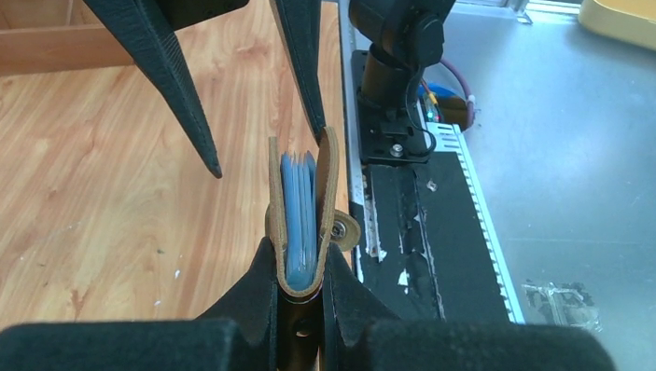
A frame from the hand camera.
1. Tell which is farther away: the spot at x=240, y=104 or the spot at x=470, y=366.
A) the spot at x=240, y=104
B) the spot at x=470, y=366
A
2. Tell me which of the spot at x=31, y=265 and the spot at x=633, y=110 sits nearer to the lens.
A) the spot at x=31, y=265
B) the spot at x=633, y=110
A
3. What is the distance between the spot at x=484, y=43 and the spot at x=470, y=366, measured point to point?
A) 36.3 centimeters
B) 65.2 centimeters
B
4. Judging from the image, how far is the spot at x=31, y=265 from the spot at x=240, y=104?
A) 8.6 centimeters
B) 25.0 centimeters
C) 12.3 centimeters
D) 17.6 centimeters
B
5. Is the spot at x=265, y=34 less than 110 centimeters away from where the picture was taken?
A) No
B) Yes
B
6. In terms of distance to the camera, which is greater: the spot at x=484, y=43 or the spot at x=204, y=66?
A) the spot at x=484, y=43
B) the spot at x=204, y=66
A
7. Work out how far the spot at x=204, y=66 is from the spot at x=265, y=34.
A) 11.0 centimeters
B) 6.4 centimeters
A
